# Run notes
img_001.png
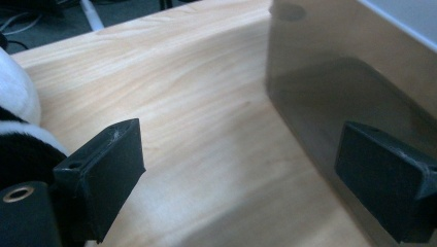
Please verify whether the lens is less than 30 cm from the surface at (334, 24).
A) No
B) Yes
B)
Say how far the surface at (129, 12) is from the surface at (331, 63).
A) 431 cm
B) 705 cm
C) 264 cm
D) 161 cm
D)
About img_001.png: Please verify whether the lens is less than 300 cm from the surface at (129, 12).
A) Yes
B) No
A)
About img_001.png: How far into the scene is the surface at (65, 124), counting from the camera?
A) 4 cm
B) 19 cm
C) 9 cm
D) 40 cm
B)
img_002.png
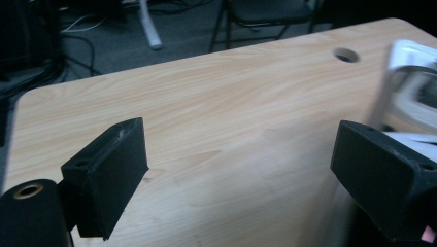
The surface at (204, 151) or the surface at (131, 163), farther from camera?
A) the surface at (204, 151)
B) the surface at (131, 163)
A)
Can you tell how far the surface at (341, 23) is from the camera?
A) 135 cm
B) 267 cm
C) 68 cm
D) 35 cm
A)
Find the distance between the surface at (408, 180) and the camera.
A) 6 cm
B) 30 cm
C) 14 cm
A)
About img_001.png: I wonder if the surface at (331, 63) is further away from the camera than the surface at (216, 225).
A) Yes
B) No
B)
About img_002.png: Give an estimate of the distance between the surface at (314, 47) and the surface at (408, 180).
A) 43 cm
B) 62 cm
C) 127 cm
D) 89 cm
A)
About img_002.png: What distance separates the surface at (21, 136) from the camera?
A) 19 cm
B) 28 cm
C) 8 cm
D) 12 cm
B)
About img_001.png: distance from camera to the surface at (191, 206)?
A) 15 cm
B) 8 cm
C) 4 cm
A)
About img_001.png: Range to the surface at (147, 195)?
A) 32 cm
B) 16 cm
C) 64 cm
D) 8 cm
B)
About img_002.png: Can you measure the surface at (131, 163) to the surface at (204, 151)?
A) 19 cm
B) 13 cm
A)
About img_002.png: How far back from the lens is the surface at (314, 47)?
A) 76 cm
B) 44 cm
B)
